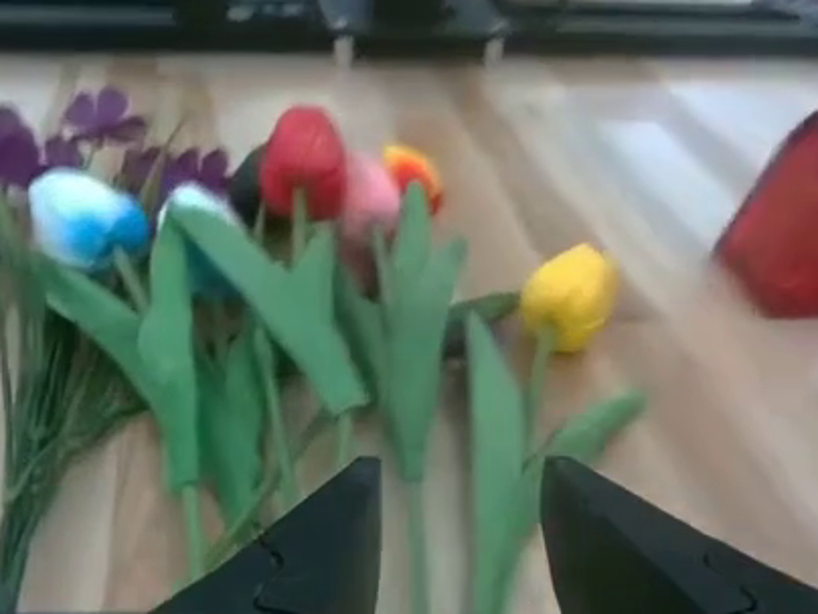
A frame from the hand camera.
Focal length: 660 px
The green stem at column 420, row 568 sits 0.090 meters from the gripper's fingertips.
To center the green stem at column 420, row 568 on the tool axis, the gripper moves 0.005 meters left and 0.065 meters down.
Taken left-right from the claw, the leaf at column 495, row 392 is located 0.021 meters right.
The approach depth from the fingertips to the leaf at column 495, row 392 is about 0.108 meters.
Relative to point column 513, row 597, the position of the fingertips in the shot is higher.
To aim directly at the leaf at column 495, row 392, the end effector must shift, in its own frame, down.
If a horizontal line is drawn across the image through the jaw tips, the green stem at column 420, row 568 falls below it.
